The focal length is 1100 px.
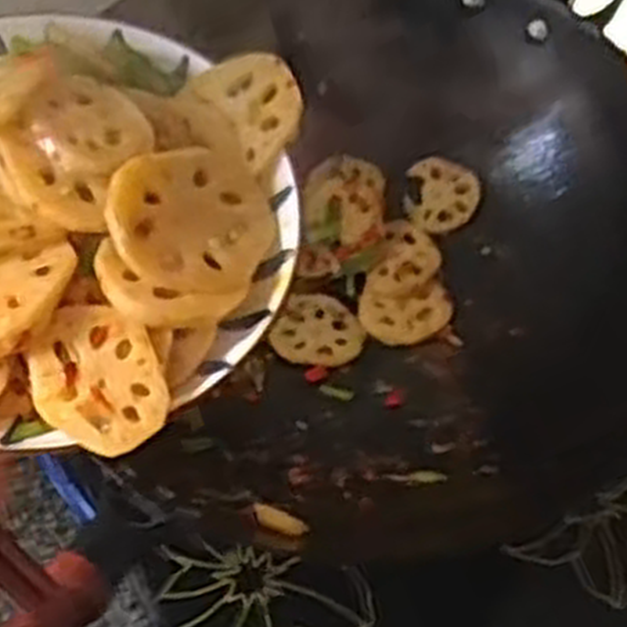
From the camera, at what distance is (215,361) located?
0.358 m

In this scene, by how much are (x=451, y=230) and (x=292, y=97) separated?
30.3 centimetres

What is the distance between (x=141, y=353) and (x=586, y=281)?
14.22 inches

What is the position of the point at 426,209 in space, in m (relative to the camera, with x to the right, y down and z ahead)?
(0.066, -0.060, 0.685)

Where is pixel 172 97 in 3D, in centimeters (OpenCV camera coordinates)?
(-5.1, -7.7, 40.3)

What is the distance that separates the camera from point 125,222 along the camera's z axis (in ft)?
1.139

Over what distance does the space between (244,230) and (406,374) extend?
0.946 ft

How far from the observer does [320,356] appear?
638 millimetres

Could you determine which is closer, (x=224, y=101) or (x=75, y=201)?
(x=75, y=201)

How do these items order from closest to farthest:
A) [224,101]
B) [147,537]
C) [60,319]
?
[60,319] < [224,101] < [147,537]

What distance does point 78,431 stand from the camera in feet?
1.073

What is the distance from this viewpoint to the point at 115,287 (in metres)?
0.342

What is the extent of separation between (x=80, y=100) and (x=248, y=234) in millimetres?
72

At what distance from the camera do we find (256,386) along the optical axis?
0.613m

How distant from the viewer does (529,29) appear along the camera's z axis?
2.164ft

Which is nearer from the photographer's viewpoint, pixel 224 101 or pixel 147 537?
pixel 224 101

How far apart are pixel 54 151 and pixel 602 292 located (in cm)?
36.9

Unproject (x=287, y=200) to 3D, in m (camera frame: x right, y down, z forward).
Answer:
(-0.010, -0.038, 0.386)

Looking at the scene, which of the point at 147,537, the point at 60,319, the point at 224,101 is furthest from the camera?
the point at 147,537

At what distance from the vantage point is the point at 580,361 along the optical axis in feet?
2.115

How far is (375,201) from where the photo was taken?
667mm

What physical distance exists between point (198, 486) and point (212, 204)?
0.216 meters
